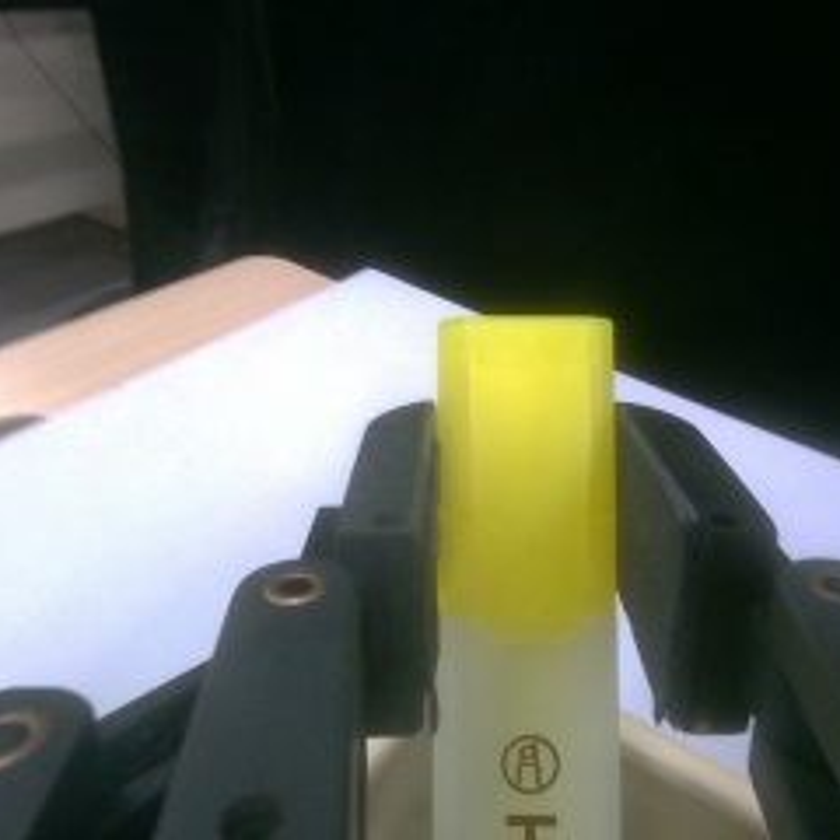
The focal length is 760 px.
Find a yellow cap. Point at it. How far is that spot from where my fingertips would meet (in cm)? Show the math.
Where the fingertips would meet: pixel (516, 470), depth ≈ 11.4 cm
Yellow cap: pixel (526, 411), depth ≈ 8.7 cm
Forward = object depth - fingertip depth = 8.7 - 11.4 = -2.7 cm
Right of the fingertips ≈ -0.1 cm
Down from the fingertips ≈ -0.9 cm
Total distance = √(forward² + right² + down²) = √((-2.7)² + (-0.1)² + (-0.9)²) = 2.8 cm
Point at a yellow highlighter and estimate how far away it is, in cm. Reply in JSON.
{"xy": [526, 768], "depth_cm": 8.2}
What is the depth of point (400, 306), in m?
0.477
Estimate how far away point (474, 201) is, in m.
0.958
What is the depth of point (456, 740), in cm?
8.3
